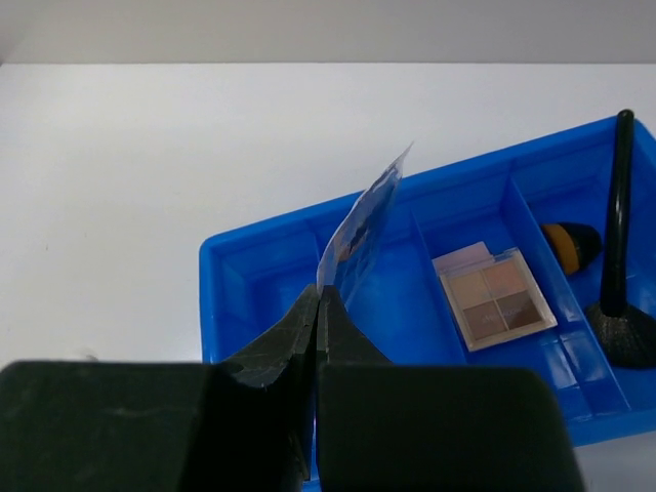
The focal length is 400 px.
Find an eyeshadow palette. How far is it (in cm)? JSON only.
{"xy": [499, 306], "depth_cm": 30.7}
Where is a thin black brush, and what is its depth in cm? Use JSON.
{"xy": [625, 330], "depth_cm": 28.9}
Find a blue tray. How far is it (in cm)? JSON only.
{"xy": [493, 199], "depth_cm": 34.2}
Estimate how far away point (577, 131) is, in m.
0.299
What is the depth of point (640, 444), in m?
0.271
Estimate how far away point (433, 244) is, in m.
0.362
